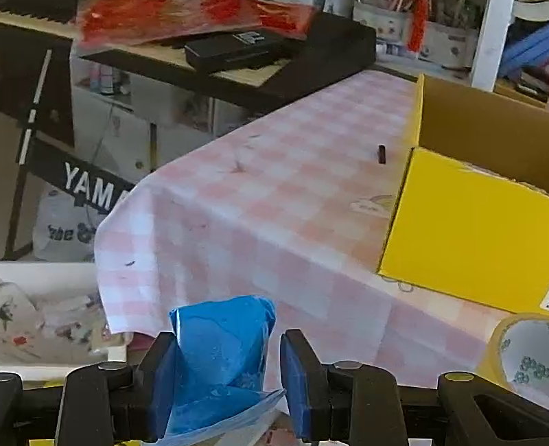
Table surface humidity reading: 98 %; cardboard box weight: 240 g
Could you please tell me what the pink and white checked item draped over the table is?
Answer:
A tablecloth
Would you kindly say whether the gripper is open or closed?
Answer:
The gripper is open, with its fingers apart on either side of a blue item.
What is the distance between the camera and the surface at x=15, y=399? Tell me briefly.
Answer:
About 8.3 centimetres from the camera.
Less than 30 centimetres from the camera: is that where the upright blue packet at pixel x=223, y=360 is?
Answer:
Yes.
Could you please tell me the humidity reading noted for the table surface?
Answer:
98 %
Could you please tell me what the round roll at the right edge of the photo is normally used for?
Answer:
Sticking or sealing things
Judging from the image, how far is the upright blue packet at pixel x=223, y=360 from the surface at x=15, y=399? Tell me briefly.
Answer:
6.4 centimetres or so.
